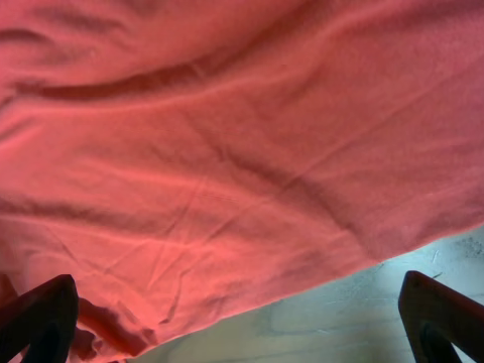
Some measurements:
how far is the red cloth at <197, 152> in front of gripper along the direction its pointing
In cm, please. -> 13.1 cm forward.
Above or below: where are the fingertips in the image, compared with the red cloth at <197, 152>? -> The fingertips appear below the red cloth at <197, 152> in the image.
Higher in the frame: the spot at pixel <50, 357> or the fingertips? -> The fingertips are higher in the frame.
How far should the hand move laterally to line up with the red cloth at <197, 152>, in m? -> For the red cloth at <197, 152>: 0.026 m to the left.
